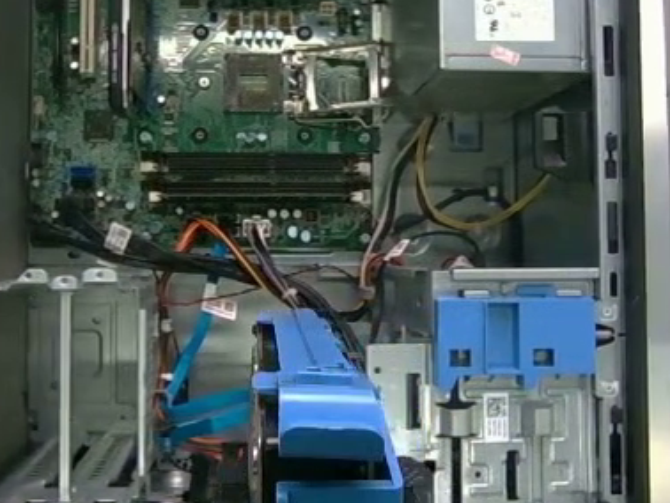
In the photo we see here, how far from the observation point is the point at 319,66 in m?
0.51

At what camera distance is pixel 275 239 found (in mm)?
499

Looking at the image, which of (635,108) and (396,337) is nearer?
(635,108)

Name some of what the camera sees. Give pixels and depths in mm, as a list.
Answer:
- metal drive cage (66, 388): 349 mm
- disk (327, 408): 124 mm

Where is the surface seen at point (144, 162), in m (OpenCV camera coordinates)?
(-0.130, -0.061, 0.469)

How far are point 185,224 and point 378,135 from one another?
0.15 m

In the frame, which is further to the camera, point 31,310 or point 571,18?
point 31,310

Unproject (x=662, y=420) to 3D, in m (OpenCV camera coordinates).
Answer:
(0.248, 0.129, 0.564)

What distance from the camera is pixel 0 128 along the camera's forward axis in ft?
1.32

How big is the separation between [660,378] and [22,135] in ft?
1.65

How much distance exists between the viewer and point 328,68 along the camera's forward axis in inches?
19.91

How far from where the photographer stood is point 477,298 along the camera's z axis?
367 millimetres

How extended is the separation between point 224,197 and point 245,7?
14.0 centimetres

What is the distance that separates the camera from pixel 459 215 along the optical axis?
0.53 metres

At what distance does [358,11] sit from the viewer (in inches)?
19.77

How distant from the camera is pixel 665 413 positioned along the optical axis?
22.22 inches

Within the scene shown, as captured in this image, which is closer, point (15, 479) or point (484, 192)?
point (15, 479)

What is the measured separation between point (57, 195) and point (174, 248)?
0.10 m
